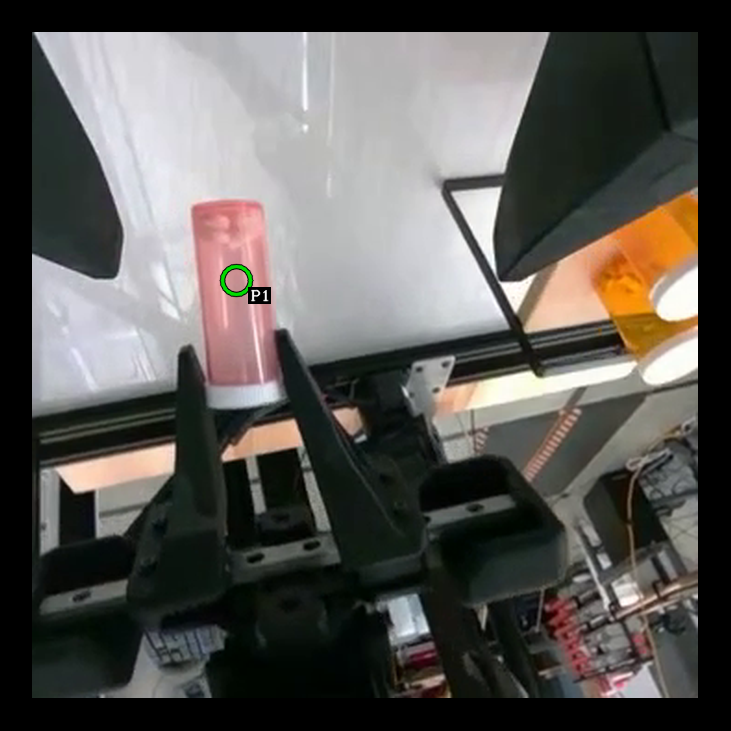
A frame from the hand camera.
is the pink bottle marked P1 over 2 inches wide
No.
